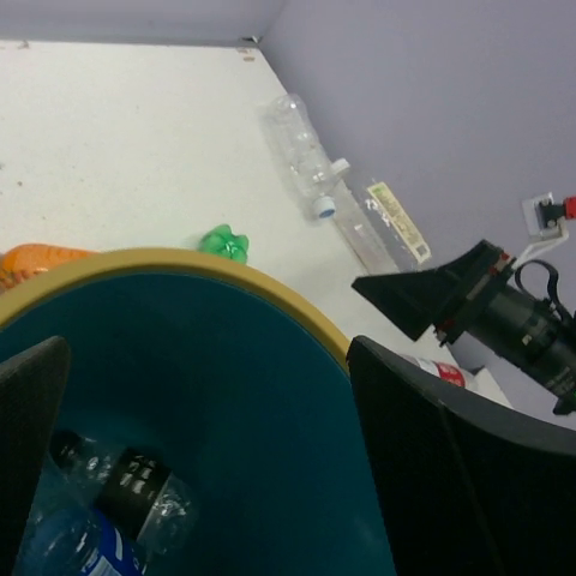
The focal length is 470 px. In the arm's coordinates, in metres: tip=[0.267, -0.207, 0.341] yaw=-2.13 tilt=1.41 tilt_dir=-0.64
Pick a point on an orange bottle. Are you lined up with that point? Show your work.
Orange bottle: pixel (29, 262)
Where the gripper would land if lowered vertically: (52, 482)
Gap right in the picture ≈ -0.052 m
Gap up in the picture ≈ 0.182 m
Picture right, in the arm's axes = (cos(yaw), sin(yaw)) = (cos(-2.13), sin(-2.13)) = (-0.531, -0.848)
Picture up, in the arm's axes = (-sin(yaw), cos(yaw)) = (0.848, -0.531)
Move = gap right · picture right + gap up · picture up = -0.052 · (-0.531, -0.848) + 0.182 · (0.848, -0.531) = (0.182, -0.053) m
New position = tip + move = (0.267, -0.207) + (0.182, -0.053) = (0.449, -0.260) m
Distance to move = √(0.182² + (-0.053)²) = 0.190 m
Lined up (within 0.02 m)? 0.190 ≥ 0.02, so no
